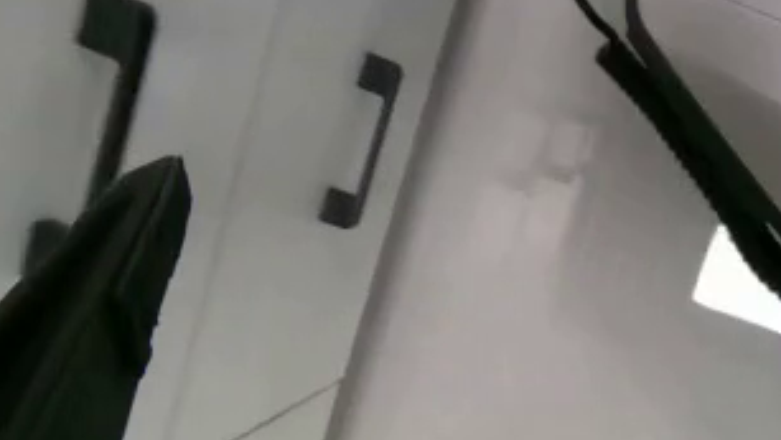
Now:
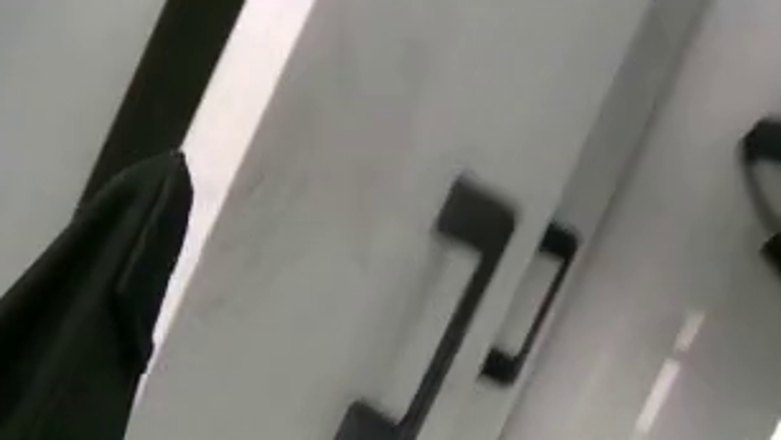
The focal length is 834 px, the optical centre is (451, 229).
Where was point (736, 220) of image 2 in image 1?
[576, 37]
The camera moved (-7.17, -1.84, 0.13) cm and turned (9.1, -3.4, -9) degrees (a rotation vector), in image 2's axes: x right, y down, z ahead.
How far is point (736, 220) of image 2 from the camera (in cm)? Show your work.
Match in image 1: (576, 37)
Lens distortion: small
Corrected for the turn = (576, 37) rotated by (-9.1, 3.4, 9) degrees = (642, 196)
Disparity in x = 642 − 736 = -94 px
Pixels from centre = 642 − 451 = 191 px
Depth = (focal length × move right − pixels from centre × move ahead) ÷ disparity = (834 × (-7.17) − 191 × 0.13) ÷ (-94) = (-5979.78 − 24.83) ÷ (-94) = -6004.61 ÷ (-94) = 63.9 cm
